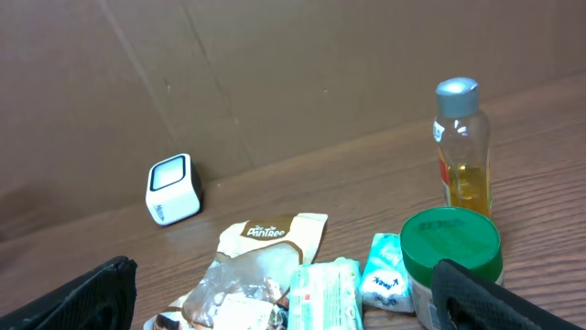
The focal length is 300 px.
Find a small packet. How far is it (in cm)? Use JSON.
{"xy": [385, 280], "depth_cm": 26.3}
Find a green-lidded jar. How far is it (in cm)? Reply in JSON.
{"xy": [449, 233], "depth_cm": 21.4}
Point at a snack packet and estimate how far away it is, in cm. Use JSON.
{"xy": [236, 301], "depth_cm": 28.9}
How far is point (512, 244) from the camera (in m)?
0.283
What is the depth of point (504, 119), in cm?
48.5
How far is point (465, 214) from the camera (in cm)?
22.2
